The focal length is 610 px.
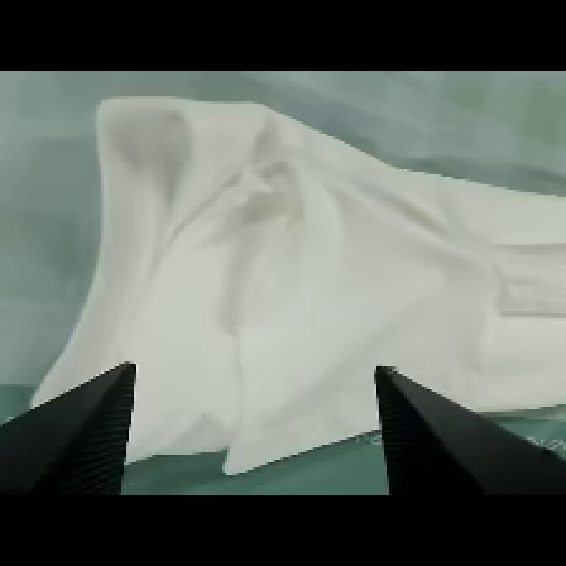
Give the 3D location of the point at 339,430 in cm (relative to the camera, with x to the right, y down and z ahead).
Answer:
(4.7, 8.5, 37.2)

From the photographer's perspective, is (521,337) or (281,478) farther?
(521,337)

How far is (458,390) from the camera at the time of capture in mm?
419

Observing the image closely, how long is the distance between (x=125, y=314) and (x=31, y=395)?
0.055 metres

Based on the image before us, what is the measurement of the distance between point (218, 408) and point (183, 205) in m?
0.107

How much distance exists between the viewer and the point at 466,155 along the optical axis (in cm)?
39.1

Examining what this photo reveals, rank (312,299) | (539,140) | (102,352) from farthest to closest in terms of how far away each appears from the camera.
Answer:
(539,140) > (312,299) > (102,352)

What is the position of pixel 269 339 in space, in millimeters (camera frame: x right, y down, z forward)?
(3, 26, 340)

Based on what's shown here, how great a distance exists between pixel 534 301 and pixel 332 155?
210 millimetres

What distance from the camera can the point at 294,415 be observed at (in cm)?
35.4

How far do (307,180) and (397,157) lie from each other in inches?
2.61

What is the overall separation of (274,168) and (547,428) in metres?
0.313

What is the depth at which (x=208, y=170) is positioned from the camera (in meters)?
0.302

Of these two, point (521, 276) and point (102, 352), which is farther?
point (521, 276)

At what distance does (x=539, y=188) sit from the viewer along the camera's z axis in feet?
1.411

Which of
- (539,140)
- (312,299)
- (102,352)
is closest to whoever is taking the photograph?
(102,352)

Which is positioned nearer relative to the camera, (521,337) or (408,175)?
(408,175)

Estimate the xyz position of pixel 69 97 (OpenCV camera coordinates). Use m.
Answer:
(-0.086, -0.087, 0.268)

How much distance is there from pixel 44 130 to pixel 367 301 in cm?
20.5

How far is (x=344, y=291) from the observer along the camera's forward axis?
36.0cm

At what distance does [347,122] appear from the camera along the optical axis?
342 mm

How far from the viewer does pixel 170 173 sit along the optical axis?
29.2 centimetres

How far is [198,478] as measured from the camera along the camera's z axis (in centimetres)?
32.5
